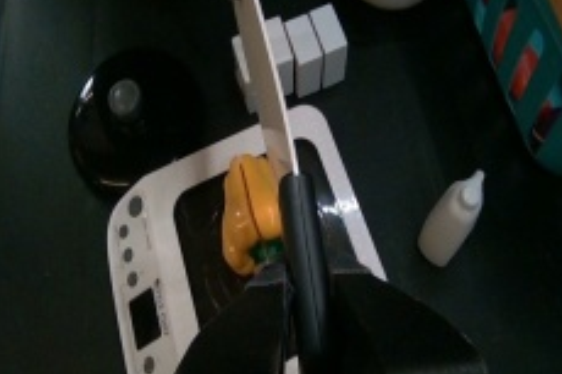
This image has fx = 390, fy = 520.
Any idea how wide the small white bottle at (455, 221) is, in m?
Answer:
0.030 meters
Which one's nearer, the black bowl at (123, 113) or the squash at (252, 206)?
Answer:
the squash
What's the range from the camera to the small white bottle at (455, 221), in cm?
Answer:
27.8 centimeters
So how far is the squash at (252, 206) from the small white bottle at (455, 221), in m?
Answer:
0.147 meters
